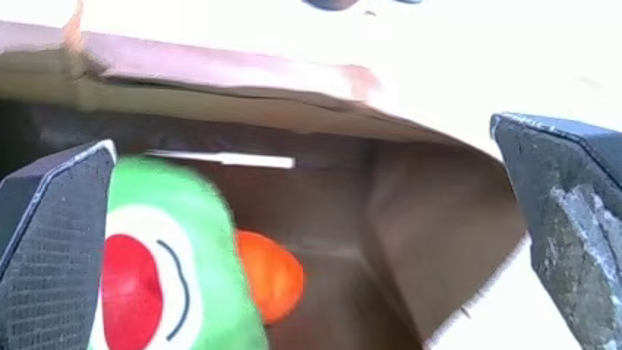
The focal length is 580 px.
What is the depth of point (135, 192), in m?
0.20
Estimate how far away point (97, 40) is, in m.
0.14
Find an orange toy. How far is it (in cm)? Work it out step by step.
Location: (270, 277)
Opposite edges: (262, 235), (287, 314)
Apparent size = √((287 − 262)² + (314 − 235)²) = 83 px
Actual size ≈ 3.5 cm
Distance = focal length × actual size ÷ apparent size = 580 × 3.5 ÷ 83 = 24.5 cm
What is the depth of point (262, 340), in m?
0.20
